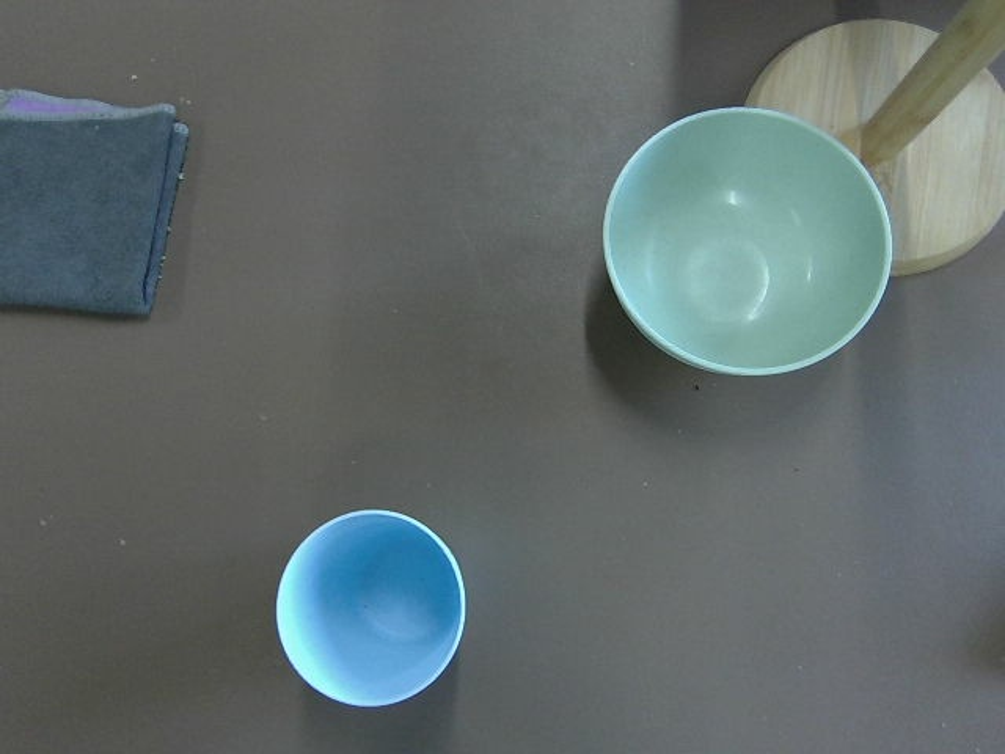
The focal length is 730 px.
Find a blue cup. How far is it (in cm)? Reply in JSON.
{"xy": [371, 588], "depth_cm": 37.4}
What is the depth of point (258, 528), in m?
0.386
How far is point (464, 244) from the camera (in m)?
0.412
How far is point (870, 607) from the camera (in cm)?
36.3
